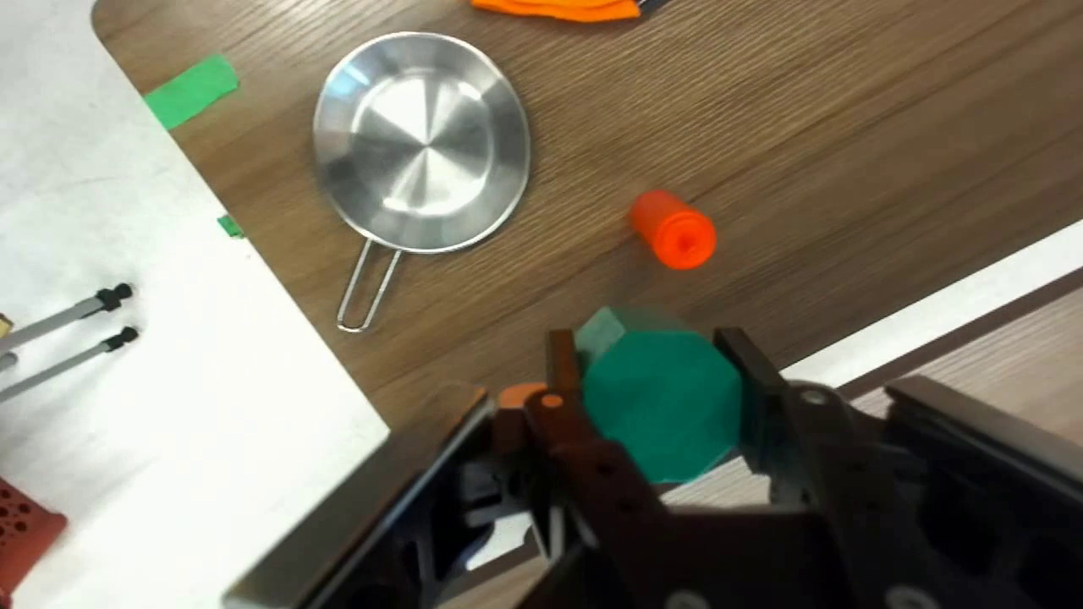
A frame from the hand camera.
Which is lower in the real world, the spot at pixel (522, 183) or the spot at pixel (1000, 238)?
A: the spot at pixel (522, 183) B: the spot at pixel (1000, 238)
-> B
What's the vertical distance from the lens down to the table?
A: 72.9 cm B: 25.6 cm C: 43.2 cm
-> C
